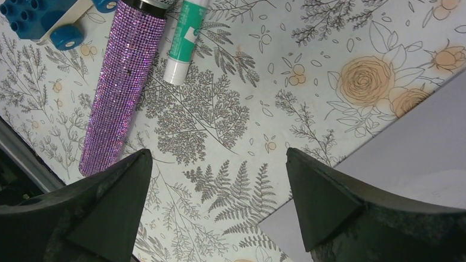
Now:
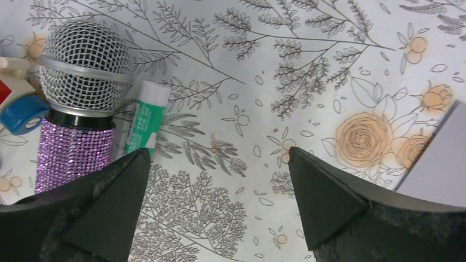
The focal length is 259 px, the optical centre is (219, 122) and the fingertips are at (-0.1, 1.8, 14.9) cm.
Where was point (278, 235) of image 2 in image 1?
[270, 142]
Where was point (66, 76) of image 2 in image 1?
out of view
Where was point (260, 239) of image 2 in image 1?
[255, 141]
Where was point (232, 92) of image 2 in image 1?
[263, 13]
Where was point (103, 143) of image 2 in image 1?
[155, 28]
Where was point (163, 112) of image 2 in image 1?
[204, 16]
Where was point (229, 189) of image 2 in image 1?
[240, 94]
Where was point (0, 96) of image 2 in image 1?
out of view
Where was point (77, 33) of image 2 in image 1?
out of view
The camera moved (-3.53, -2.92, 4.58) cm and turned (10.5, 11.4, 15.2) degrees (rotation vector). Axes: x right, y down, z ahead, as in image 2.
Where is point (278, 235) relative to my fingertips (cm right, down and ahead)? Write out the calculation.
Same point in image 1: (270, 142)
Lens distortion: small
Without the rotation = (270, 142) rotated by (-10.5, -11.4, -15.2) degrees = (229, 182)
Disparity in y = 182 - 235 = -53 px
Pixels from centre = 182 - 122 = 60 px
Depth = (focal length · move down - pixels from centre · move ahead) / disparity = (259 · (-2.92) - 60 · 4.58) / (-53) = (-756.28 - 274.8) / (-53) = -1031.08 / (-53) = 19.5 cm
Right of the camera = (x - centre x) · depth / focal length = (278 - 219) · 19.5 / 259 = 4.4 cm
Down from the camera = (y - centre y) · depth / focal length = (235 - 122) · 19.5 / 259 = 8.5 cm
From the fingertips = (right, down, depth) - fingertips = (4.4, 8.5, 19.5) - (-0.1, 1.8, 14.9) = (4.5, 6.7, 4.6) cm
Would the fingertips close on that exact spot? no
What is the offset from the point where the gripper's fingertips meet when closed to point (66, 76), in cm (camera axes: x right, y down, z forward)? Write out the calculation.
Same point in image 1: out of view, so can't triangulate
Estimated depth ≈ 13.3 cm
Right of the camera = (x - centre x) · depth / focal length = (66 - 219) · 13.3 / 259 = -7.9 cm
Down from the camera = (y - centre y) · depth / focal length = (76 - 122) · 13.3 / 259 = -2.4 cm
From the fingertips = (right, down, depth) - fingertips = (-7.9, -2.4, 13.3) - (-0.1, 1.8, 14.9) = (-7.8, -4.2, -1.6) cm
Would the fingertips close on that exact spot? no
